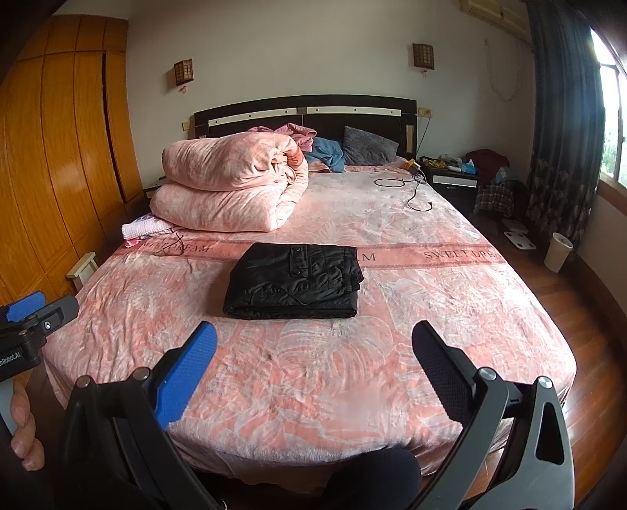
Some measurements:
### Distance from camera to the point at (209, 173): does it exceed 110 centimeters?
no

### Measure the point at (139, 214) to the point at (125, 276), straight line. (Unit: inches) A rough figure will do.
My estimate is 70 inches.

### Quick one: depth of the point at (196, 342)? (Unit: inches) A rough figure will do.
It's about 4 inches away.

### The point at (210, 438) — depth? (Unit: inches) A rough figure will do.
That's 12 inches.

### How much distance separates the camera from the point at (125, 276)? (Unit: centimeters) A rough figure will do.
68 centimeters or so.

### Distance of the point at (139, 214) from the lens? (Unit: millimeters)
1963 millimeters from the camera.

